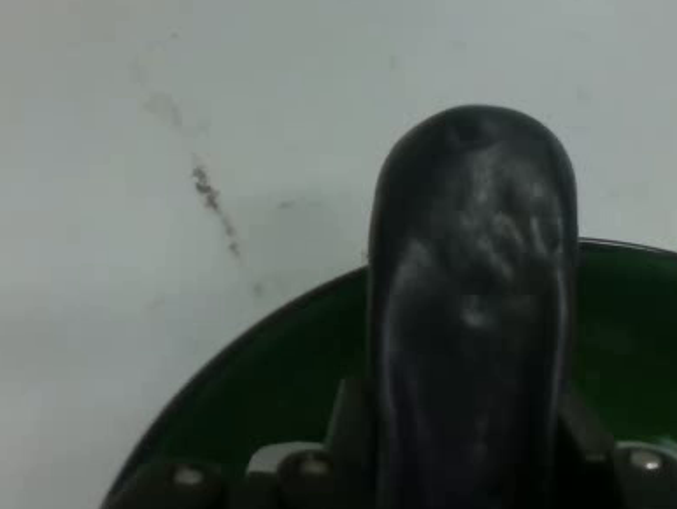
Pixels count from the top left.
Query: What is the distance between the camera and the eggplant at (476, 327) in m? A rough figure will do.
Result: Estimated at 0.16 metres.
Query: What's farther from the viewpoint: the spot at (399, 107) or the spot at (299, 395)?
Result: That would be the spot at (399, 107).
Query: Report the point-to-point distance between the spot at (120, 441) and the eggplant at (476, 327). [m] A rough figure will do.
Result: roughly 0.16 metres
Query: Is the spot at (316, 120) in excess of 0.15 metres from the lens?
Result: Yep
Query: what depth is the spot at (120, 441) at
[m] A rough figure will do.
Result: I'd say 0.29 metres.
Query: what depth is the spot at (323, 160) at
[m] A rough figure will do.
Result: 0.35 metres.
